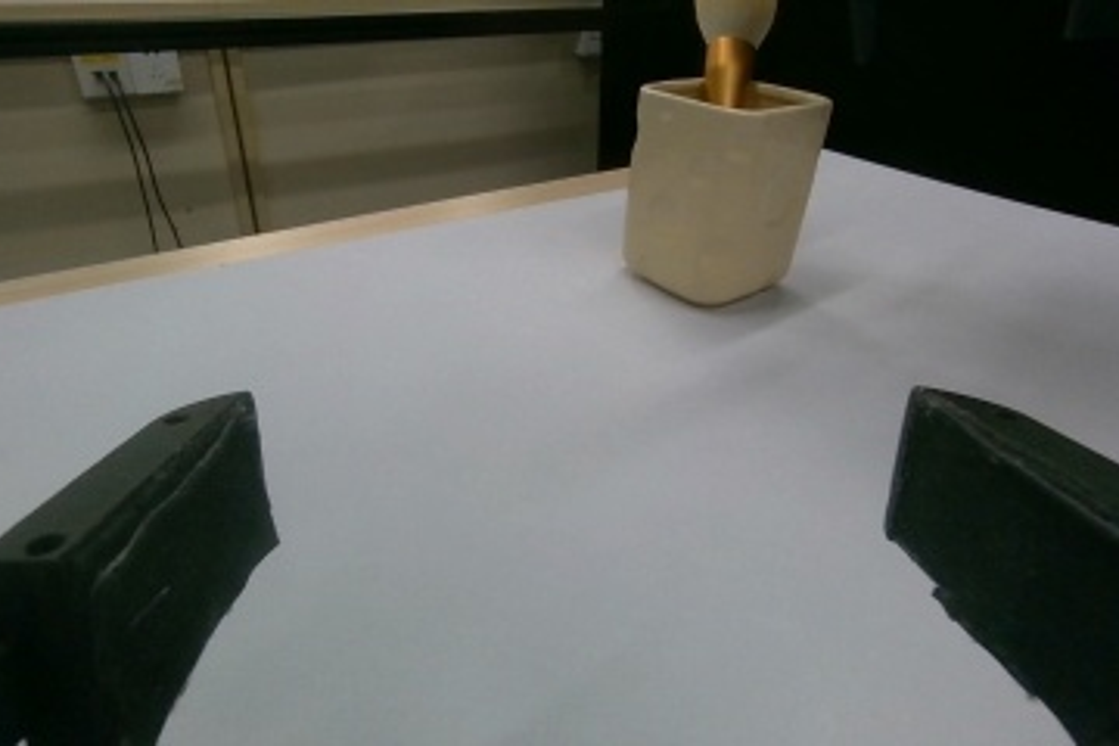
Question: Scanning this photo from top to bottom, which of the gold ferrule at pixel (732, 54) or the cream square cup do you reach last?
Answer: the cream square cup

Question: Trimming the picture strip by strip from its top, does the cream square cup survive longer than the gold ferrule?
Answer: yes

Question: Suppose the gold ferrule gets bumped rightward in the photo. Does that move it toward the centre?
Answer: no

